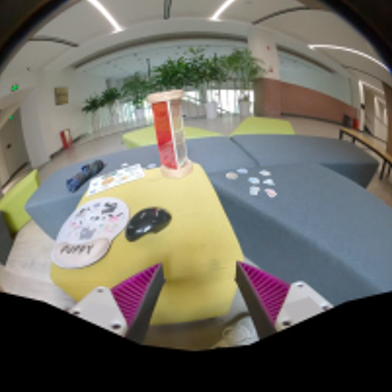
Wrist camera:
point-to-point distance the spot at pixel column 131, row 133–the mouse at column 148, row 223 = 1370 mm.
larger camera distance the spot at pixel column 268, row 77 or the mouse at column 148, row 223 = The spot at pixel column 268, row 77.
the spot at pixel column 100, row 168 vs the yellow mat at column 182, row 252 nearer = The yellow mat at column 182, row 252.
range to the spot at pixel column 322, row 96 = 4051 mm.
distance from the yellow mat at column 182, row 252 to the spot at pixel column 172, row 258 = 20 mm.
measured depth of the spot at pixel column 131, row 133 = 1426 mm.
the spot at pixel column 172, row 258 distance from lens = 274 mm.
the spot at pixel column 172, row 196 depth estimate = 429 mm.
